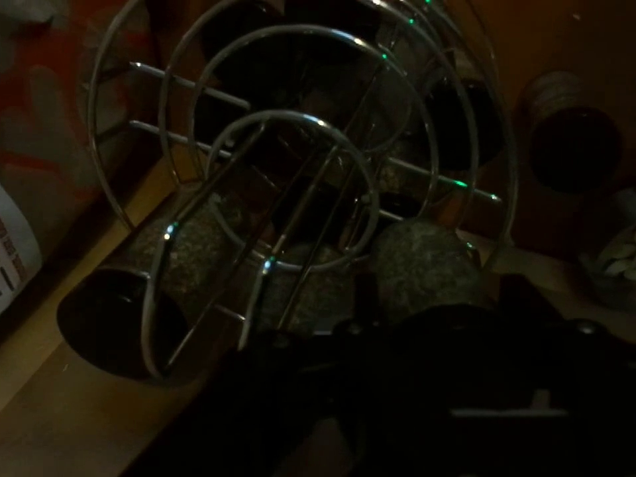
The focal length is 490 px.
Operator: what's the real distance the spot at pixel (616,31) to the spot at pixel (618,124)
Robot: 63 mm.
Operator: What's the z-distance of the spot at pixel (631,42) from the camera?
Robot: 292 mm.
Operator: the depth at the spot at pixel (618,124)?
Robot: 322 mm.
Operator: Next, the distance between the spot at pixel (568,59) and the spot at pixel (130,69).
Robot: 295 mm.
Operator: From this vantage point, how far off is the spot at pixel (14,102)?
Robot: 252 mm.
Operator: What is the Euclidean distance between the spot at pixel (631,42) and the spot at pixel (14,102)?
Robot: 351 mm.
